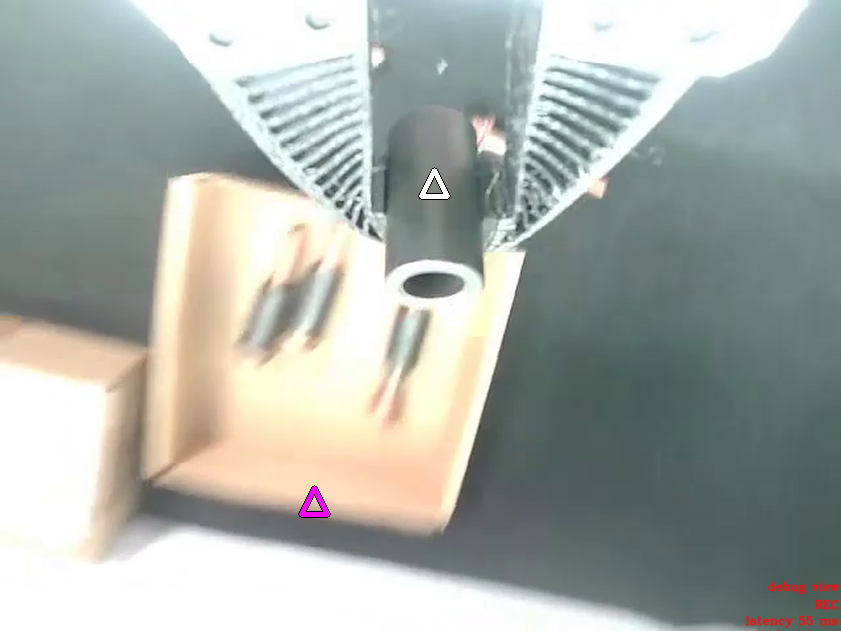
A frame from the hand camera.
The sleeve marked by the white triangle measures twenty millimetres across.
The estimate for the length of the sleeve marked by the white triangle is forty-two millimetres.
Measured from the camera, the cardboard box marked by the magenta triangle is three hundred nine millimetres away.
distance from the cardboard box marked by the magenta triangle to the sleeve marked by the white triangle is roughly two hundred thirty-three millimetres
